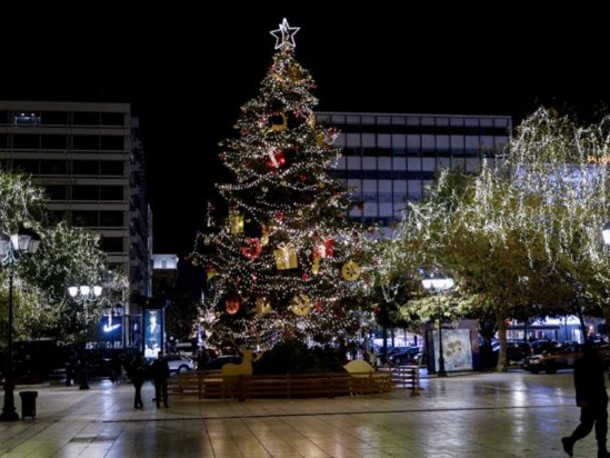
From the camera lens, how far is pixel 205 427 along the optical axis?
19.3 meters

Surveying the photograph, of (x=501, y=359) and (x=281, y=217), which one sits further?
(x=501, y=359)

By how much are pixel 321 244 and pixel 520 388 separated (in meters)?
9.38

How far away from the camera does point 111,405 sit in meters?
27.2

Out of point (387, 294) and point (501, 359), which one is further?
point (387, 294)

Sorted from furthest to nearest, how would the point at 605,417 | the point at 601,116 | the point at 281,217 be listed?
the point at 601,116 → the point at 281,217 → the point at 605,417

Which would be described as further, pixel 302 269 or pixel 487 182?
pixel 487 182

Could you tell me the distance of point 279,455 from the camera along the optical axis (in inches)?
556

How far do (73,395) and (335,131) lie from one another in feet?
49.2

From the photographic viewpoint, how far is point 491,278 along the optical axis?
41.5 metres

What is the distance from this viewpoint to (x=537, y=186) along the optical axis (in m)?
39.0

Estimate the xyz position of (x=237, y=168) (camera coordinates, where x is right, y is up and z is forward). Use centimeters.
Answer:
(-275, 246, 3499)

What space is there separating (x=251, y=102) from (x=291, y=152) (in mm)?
2643

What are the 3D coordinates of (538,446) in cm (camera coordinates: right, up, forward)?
(387, -360, 1445)

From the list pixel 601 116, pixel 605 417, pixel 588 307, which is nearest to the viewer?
pixel 605 417

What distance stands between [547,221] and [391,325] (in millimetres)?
21432

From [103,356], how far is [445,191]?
24.9 m

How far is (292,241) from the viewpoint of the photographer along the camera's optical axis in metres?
34.1

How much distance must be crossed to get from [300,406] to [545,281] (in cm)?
1993

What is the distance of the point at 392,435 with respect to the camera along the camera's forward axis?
16.7 m

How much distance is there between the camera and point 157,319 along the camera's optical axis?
54697 millimetres

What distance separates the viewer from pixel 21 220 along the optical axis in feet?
141

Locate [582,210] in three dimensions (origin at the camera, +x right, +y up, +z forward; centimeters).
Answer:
(1208, 80, 3791)
